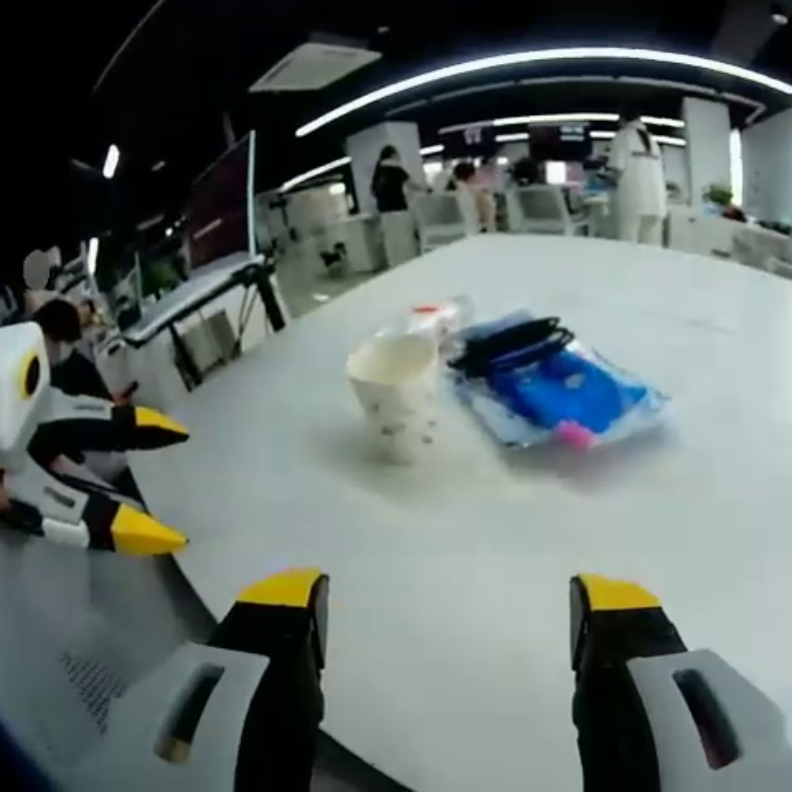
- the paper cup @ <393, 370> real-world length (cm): 9.9
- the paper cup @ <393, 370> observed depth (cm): 28.0
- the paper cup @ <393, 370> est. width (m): 0.052
